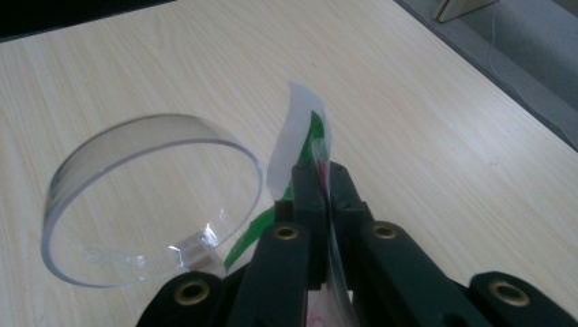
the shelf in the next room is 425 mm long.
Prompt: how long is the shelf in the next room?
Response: 425 mm

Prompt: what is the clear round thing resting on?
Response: it's resting on a light wood-grain table.

Prompt: Depth estimate for the spot at 146,198, please.
Response: 260 mm

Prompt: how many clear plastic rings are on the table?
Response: there is one clear plastic ring.

Prompt: What is the depth value of the spot at pixel 361,27?
Response: 408 mm

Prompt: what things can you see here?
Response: a clear ring, a plastic piece with green on it, a black gripper, a wooden table

